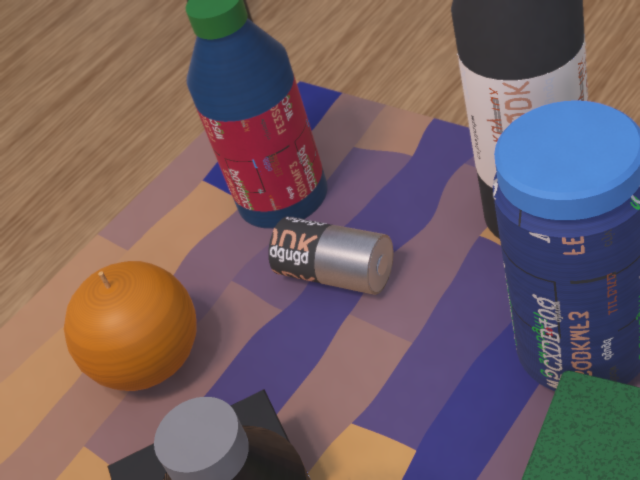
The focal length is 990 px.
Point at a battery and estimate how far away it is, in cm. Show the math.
Position in the image: (331, 255)
Endpoints: (269, 242), (391, 266)
Span in pixels = sqrt((391 - 269)^2 + (266 - 242)^2) = 124 px
Physical span: about 6.8 cm
Distance from the camera = focal length * physical span / span in pixels = 990 * 6.8 / 124 = 54.3 cm
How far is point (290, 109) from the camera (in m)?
0.546
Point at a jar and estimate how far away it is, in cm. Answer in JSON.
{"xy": [572, 239], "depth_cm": 38.4}
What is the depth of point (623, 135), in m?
0.386
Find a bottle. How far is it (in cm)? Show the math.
Position in the image: (253, 115)
Endpoints: (202, 123), (299, 92)
Span in pixels = sqrt((299 - 202)^2 + (123 - 92)^2) = 102 px
Physical span: about 5.7 cm
Distance from the camera = focal length * physical span / span in pixels = 990 * 5.7 / 102 = 55.3 cm
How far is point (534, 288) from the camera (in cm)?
41.6
